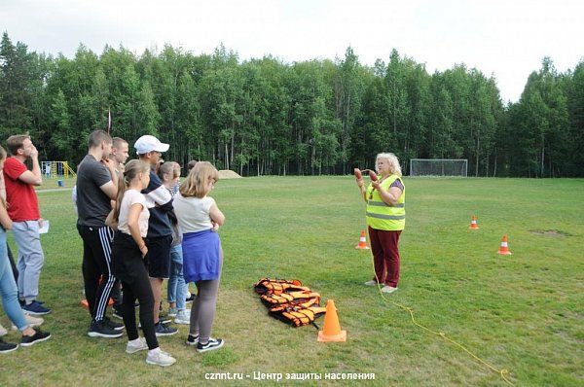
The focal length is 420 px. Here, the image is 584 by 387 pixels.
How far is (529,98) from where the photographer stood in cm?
5575

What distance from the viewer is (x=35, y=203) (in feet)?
18.2

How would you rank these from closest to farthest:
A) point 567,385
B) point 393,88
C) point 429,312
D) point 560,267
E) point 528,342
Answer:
point 567,385 → point 528,342 → point 429,312 → point 560,267 → point 393,88

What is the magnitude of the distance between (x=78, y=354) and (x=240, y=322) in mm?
1811

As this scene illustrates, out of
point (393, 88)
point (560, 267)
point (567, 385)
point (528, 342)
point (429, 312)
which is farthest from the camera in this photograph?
point (393, 88)

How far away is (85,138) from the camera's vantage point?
179ft

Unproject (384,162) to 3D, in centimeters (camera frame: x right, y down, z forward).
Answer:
(143, -47, 648)

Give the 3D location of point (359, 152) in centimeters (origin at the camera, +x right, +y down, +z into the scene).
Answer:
(1021, -625, 6344)

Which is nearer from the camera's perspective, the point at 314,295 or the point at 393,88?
the point at 314,295

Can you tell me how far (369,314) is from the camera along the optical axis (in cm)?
550

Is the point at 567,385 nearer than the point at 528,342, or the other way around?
the point at 567,385

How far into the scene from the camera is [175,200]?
4.34 metres

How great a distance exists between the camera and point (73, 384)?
3.76 m

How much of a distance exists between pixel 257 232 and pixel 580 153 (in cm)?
5643

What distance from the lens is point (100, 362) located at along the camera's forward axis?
4.18m

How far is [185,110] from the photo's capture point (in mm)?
59062

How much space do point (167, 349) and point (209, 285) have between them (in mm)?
867

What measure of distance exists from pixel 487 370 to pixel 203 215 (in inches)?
123

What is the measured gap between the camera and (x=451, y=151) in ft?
194

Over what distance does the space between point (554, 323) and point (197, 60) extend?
69151 millimetres

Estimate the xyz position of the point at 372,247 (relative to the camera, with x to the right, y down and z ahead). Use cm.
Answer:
(130, 87, 679)

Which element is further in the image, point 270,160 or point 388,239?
point 270,160

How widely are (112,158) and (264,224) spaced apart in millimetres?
7819
